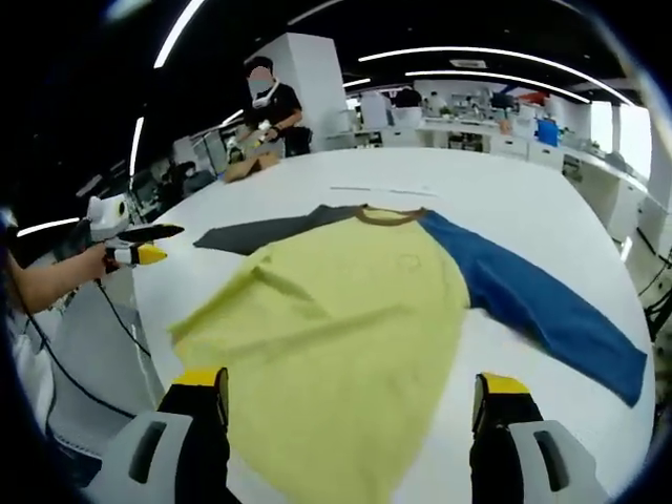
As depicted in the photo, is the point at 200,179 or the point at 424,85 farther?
the point at 424,85

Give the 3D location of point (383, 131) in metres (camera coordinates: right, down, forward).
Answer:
(0.405, -1.526, 2.099)

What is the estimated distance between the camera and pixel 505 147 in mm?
1471

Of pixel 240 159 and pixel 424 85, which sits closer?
pixel 240 159

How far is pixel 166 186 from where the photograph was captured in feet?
8.253

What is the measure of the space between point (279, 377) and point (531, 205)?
524 mm

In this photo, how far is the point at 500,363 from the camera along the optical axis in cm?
15.0

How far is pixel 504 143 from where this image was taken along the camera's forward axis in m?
1.455

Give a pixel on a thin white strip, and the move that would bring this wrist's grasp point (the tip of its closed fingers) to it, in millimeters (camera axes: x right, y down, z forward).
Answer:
[383, 191], offset (73, -234, 355)

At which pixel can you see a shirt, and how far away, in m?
(347, 305), 0.243 m

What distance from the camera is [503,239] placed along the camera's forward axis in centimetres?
26.9

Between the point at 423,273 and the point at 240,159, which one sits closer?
the point at 423,273

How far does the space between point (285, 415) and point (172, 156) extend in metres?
5.903

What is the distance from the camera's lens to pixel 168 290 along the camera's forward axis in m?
0.360

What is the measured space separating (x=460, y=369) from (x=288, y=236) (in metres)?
0.346

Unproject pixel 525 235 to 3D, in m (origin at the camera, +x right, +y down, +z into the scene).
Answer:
(0.277, -0.053, 0.262)

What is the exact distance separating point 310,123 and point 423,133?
142.6cm

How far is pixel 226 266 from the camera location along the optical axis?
371mm

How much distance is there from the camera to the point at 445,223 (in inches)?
12.80
